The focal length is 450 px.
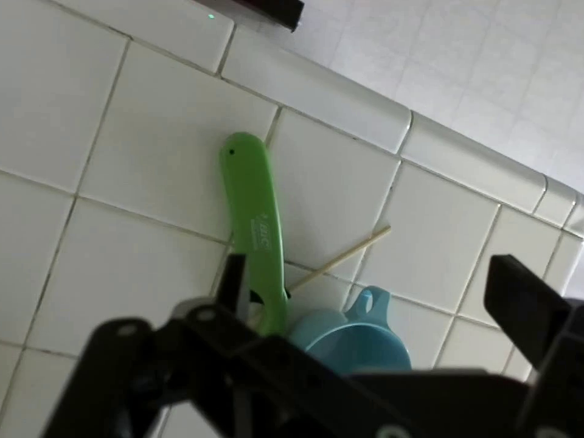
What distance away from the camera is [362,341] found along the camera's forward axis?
14.34 inches

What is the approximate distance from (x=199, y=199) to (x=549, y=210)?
0.328m

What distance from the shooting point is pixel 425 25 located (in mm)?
1266

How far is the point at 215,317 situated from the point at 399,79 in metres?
1.279

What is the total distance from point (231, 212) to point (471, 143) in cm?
21.6

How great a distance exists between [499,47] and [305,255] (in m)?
1.278

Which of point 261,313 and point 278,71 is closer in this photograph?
point 278,71

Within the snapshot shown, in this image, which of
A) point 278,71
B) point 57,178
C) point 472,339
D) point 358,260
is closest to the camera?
point 57,178

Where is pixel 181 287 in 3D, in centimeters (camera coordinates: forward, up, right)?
(33.6, -5.2, -8.3)

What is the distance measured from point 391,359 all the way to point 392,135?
178 mm

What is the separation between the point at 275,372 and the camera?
0.087m

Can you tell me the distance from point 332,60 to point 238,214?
0.996 metres

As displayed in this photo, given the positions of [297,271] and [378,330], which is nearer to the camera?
[378,330]

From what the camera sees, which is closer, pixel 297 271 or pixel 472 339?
pixel 297 271

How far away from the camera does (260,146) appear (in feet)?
1.025

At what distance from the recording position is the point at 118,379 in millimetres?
91

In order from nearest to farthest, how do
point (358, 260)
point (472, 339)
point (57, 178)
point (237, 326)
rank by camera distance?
point (237, 326), point (57, 178), point (358, 260), point (472, 339)

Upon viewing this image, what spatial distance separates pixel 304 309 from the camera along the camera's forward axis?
0.371m

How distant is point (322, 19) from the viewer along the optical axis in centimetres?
118.3

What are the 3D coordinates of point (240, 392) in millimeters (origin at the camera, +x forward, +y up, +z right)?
(95, -37, -11)

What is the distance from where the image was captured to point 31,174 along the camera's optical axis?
292 mm

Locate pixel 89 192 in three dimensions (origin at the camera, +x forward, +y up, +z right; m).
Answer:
(0.304, 0.018, -0.139)

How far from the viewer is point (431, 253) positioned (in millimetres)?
398
